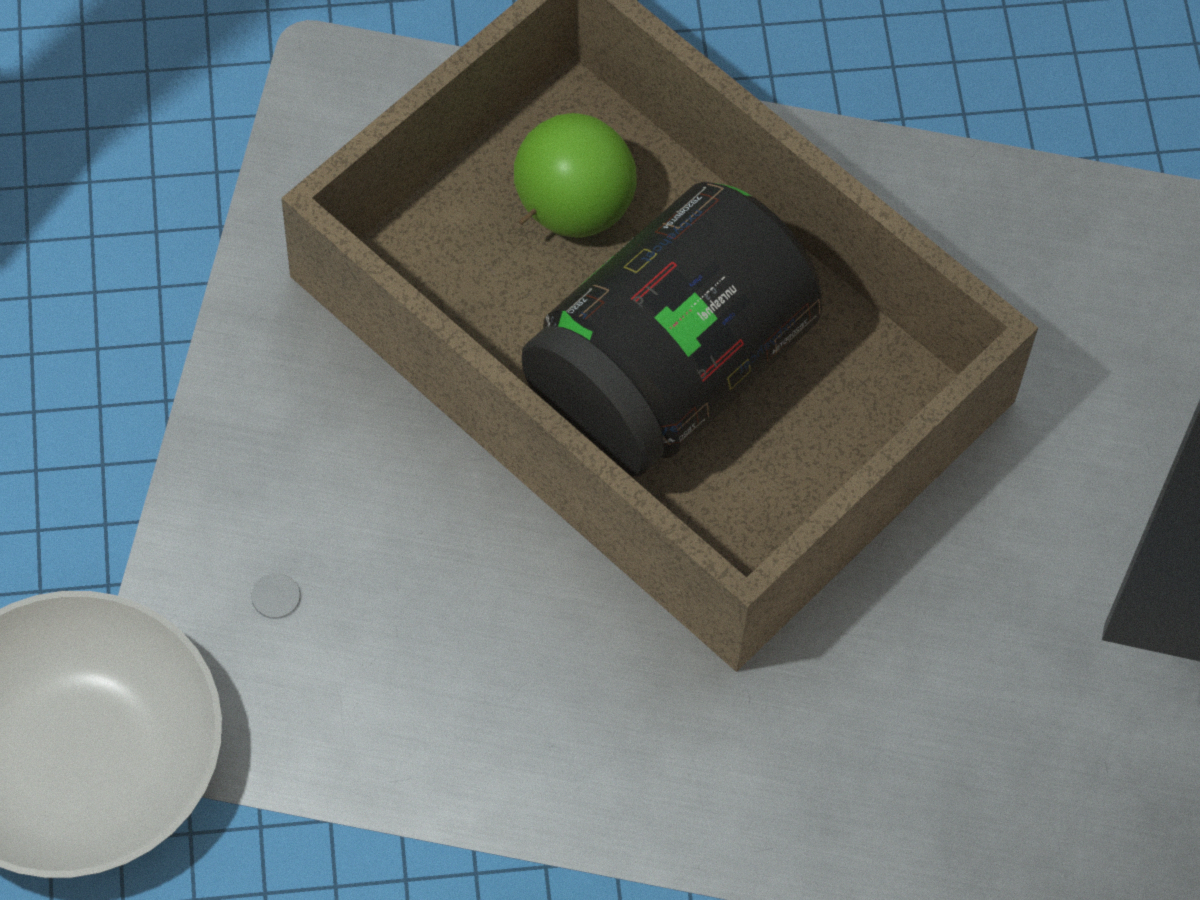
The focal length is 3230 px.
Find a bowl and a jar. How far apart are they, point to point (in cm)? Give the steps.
Bowl: at (98, 732), depth ≈ 147.5 cm
Jar: at (675, 325), depth ≈ 148.2 cm
Offset across the image ≈ 32.3 cm
Depth offset = 148.2 - 147.5 = 0.7 cm
Total distance = sqrt(offset across the image^2 + depth offset^2) = sqrt(32.3^2 + 0.7^2) = 32.3 cm
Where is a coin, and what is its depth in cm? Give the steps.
Location: (275, 596)
Opposite edges: (252, 596), (299, 596)
Apparent span = 299 - 252 = 47 px
Real span ≈ 2.2 cm
Depth = focal length * real span / apparent span = 3230 * 2.2 / 47 = 151.2 cm
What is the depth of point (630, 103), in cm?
163.7
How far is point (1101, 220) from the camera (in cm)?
161.8
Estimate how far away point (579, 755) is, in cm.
148.1
